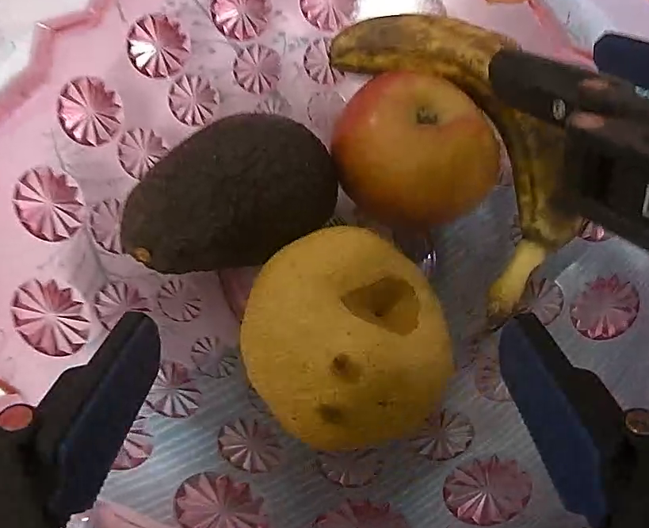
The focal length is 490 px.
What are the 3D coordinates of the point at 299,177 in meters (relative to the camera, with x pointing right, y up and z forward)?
(-0.009, 0.030, 0.166)

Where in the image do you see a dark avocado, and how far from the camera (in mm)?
(232,192), 159 mm

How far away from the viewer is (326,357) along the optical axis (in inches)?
5.16

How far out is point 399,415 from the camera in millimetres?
134

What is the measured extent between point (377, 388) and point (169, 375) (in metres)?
0.078

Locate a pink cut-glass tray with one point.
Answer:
[26,128]

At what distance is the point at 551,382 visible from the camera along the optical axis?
8.9cm

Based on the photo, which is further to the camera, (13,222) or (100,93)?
(100,93)

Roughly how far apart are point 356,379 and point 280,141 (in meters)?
0.085

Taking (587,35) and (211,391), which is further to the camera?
(587,35)

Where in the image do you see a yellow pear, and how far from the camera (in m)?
(347, 338), 0.133 m

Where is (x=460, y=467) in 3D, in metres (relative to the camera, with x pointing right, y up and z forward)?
(0.046, -0.070, 0.152)

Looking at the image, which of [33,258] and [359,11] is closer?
[33,258]

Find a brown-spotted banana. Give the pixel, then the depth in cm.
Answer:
(454, 49), 18.1 cm

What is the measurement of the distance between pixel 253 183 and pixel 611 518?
0.140 m

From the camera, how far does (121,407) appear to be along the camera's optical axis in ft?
0.311

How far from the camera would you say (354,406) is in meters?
0.129

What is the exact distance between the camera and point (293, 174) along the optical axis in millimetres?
165

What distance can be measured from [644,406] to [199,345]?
162mm

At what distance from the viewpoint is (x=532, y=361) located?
98mm

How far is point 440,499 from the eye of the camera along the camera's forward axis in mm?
142

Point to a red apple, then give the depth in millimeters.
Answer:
[414,148], 166 millimeters
